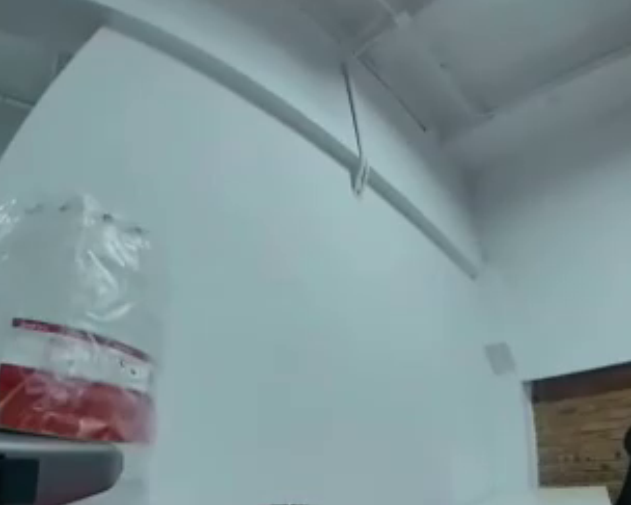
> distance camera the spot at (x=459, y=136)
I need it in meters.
2.132 meters or so.
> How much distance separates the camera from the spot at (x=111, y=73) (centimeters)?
The camera is 69.4 centimeters from the spot at (x=111, y=73).
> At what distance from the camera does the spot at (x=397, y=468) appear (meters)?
Depth: 0.792 meters.
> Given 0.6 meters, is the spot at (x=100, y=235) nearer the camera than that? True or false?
true
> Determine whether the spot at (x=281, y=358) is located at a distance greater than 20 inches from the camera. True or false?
true
